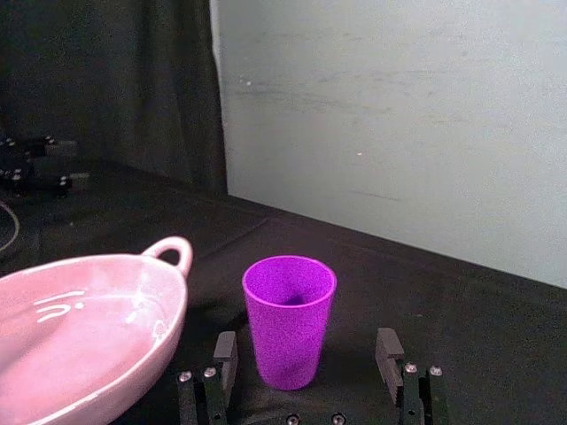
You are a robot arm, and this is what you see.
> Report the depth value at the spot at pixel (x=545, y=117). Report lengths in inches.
It's roughly 22.5 inches from the lens.
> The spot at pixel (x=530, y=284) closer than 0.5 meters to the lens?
yes
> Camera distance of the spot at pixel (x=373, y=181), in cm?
About 78.0 centimeters.
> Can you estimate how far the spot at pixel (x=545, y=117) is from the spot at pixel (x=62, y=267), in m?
About 0.712 meters.
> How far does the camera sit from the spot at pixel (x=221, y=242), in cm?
Close to 46.5 centimeters.
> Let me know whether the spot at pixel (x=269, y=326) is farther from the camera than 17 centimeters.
yes
